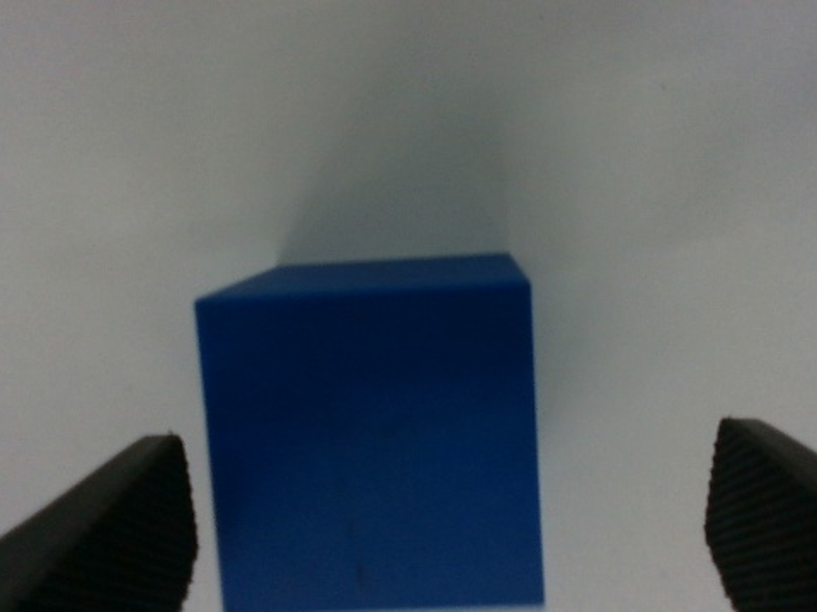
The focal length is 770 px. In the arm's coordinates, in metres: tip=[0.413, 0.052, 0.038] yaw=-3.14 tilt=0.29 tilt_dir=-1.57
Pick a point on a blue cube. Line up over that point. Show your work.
Blue cube: at (368, 430)
Going straight down, the gripper lands at: (458, 505)
Error right in the image ≈ -0.014 m
Error up in the image ≈ 0.013 m
Image right, in the arm's axes = (cos(yaw), sin(yaw)) = (cos(-3.14), sin(-3.14)) = (-1.000, -0.002)
Image up, in the arm's axes = (-sin(yaw), cos(yaw)) = (0.002, -1.000)
Move = error right * image right + error up * image up = -0.014 * (-1.000, -0.002) + 0.013 * (0.002, -1.000) = (0.014, -0.013) m
Target = tip + move = (0.413, 0.052) + (0.014, -0.013) = (0.427, 0.039) m
Length of the move = sqrt(0.014^2 + (-0.013)^2) = 0.019 m
Lined up to begin with (within 0.02 m)? 0.019 < 0.02, so yes
